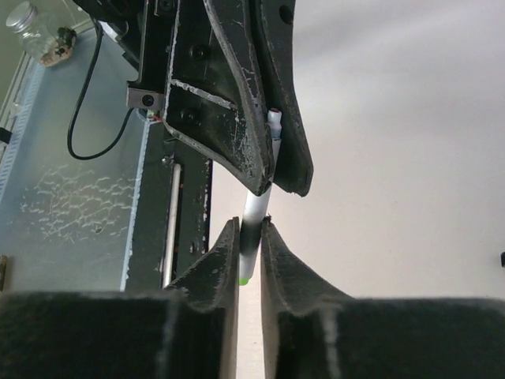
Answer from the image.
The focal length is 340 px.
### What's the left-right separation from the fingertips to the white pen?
right 0.2 cm

